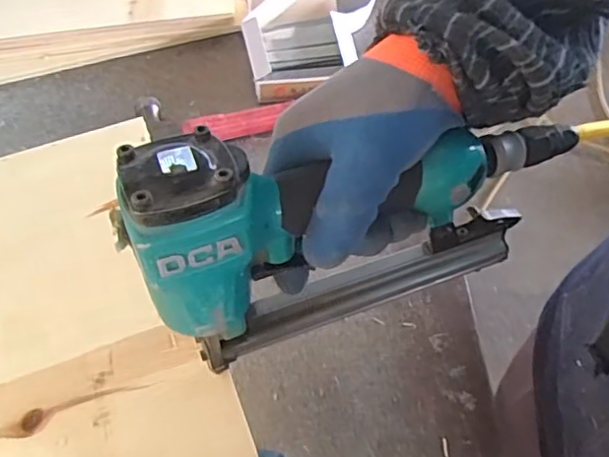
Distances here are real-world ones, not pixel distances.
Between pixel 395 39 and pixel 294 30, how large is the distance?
1.699 feet

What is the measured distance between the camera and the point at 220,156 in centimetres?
27.5

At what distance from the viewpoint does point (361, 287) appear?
14.77 inches

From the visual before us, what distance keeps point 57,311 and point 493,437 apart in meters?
0.36

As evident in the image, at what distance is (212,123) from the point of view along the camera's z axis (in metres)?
0.65

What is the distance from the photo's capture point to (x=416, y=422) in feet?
1.61

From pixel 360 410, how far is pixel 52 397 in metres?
0.24

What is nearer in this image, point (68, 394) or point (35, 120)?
point (68, 394)

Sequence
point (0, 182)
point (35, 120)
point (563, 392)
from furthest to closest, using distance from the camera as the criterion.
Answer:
1. point (35, 120)
2. point (563, 392)
3. point (0, 182)

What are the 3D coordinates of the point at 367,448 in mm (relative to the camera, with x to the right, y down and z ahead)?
(50, 176, 474)

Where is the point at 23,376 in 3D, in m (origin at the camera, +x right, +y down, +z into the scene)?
(-0.183, 0.097, 0.386)

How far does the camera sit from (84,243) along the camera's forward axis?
447 millimetres

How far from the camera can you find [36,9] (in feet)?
2.48

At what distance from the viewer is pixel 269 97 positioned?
2.246ft

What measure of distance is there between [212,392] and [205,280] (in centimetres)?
12.1

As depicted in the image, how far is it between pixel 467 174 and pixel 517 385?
57.7 centimetres

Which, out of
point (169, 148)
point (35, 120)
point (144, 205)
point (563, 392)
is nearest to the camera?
point (144, 205)

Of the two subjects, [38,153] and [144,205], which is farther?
[38,153]

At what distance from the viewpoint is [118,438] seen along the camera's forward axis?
1.185 ft

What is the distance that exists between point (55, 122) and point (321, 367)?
430 mm

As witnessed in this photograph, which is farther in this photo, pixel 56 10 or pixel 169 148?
pixel 56 10

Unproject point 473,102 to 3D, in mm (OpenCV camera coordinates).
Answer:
(88, -65, 308)

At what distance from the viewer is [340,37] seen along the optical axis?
77.1 cm
